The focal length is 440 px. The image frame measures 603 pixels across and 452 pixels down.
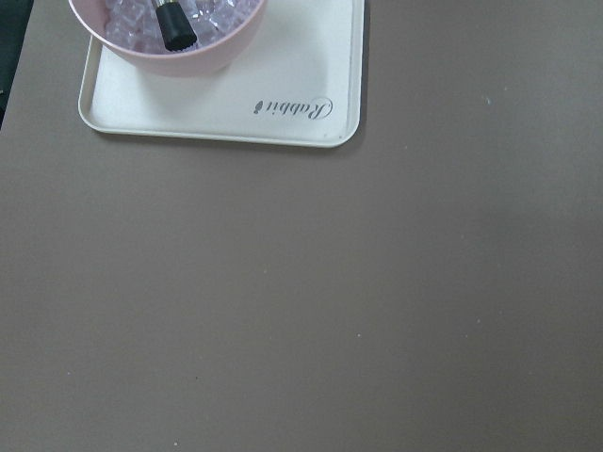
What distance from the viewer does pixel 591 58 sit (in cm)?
55.5

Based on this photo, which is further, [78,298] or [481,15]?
[481,15]

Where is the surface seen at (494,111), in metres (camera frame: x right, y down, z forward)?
(0.235, -0.143, 0.536)

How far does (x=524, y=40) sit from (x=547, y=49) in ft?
0.10

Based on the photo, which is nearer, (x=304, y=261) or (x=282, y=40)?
(x=304, y=261)

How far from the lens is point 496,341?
468 mm

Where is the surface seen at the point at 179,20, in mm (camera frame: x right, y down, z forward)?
(-127, -216, 453)

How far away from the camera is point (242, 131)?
510mm

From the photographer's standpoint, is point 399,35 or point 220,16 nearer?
point 220,16

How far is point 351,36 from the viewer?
54.0 cm

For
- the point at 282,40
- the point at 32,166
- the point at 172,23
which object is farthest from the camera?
the point at 282,40

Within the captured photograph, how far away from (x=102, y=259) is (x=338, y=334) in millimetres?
268

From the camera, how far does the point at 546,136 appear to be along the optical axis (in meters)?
0.53

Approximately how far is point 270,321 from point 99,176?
0.831ft

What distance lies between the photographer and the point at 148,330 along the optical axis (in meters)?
0.46

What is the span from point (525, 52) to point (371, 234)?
31.5cm

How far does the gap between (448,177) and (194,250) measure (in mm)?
304

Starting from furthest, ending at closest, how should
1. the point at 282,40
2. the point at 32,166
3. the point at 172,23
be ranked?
the point at 282,40 > the point at 32,166 > the point at 172,23

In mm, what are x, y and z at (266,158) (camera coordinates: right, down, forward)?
(-42, -81, 508)

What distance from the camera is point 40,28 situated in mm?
534

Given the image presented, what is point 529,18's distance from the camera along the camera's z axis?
568mm

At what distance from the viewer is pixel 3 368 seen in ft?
1.47

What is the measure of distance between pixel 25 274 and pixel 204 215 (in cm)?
20.0
